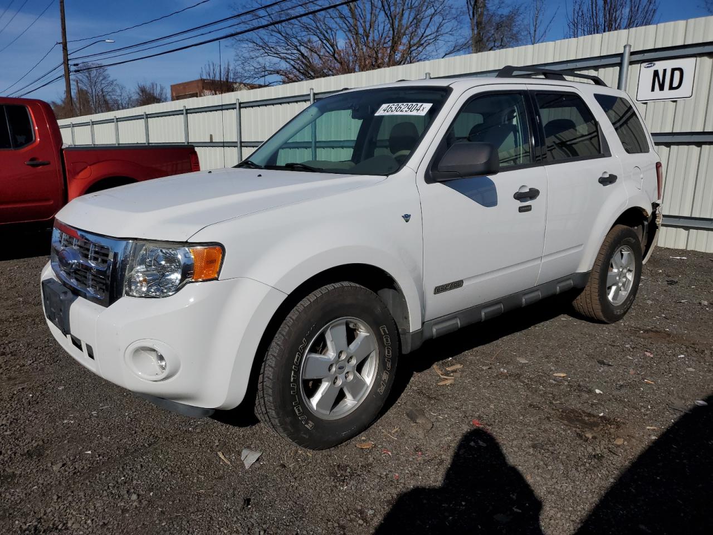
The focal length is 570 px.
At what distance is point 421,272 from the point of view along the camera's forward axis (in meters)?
3.11

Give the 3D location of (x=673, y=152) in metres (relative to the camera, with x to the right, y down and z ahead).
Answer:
(4.44, -1.61, 7.92)

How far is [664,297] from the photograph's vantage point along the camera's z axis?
5777mm

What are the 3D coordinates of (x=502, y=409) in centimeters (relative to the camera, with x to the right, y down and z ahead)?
(87, 85, 337)

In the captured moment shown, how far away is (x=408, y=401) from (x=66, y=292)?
201cm

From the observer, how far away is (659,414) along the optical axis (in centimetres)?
332

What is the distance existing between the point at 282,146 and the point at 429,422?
2.18 meters

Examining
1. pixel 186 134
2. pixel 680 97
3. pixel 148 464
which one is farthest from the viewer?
pixel 186 134

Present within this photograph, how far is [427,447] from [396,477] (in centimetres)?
31

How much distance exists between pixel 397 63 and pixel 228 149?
1590cm

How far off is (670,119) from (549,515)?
7145mm

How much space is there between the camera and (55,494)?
2.56 metres

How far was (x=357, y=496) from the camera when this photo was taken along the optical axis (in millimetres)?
2572

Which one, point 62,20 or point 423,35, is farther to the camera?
point 62,20

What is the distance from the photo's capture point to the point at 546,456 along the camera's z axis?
2871 mm

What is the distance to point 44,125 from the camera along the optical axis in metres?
7.18

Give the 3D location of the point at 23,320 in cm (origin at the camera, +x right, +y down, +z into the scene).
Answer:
(-294, 46, 500)

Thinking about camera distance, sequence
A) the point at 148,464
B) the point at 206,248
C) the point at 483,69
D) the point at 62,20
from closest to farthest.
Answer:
1. the point at 206,248
2. the point at 148,464
3. the point at 483,69
4. the point at 62,20

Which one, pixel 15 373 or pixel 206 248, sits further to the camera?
pixel 15 373

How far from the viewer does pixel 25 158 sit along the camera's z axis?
6.95 metres

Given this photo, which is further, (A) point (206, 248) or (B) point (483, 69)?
(B) point (483, 69)

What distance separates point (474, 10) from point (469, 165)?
28.5m

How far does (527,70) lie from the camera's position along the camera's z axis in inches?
168
